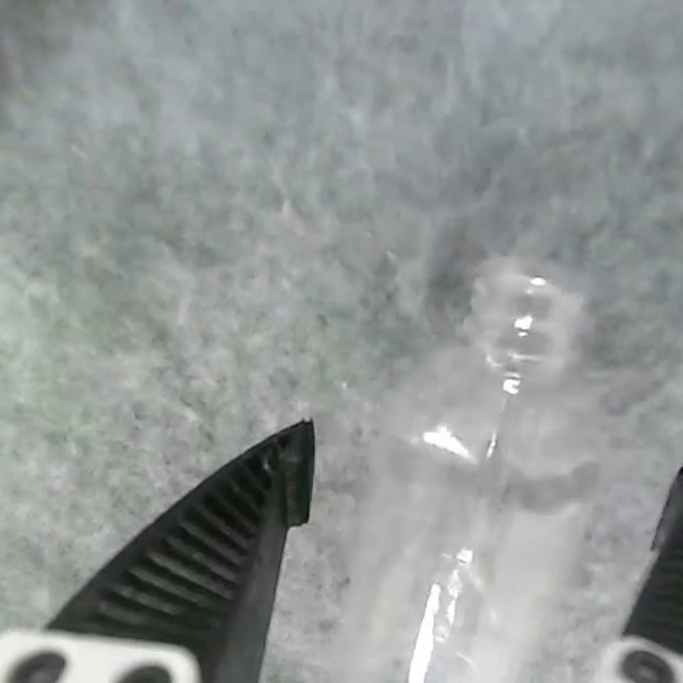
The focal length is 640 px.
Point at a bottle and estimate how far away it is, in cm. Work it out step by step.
Position in the image: (483, 468)
Opposite edges: (371, 460), (587, 500)
Span in the image = √((587 - 371)² + (500 - 460)²) = 220 px
Real span ≈ 5.1 cm
Depth = focal length · real span / span in the image = 640 · 5.1 / 220 = 14.8 cm
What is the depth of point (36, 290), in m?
0.137
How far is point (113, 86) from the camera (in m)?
0.124
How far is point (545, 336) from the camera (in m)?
0.135
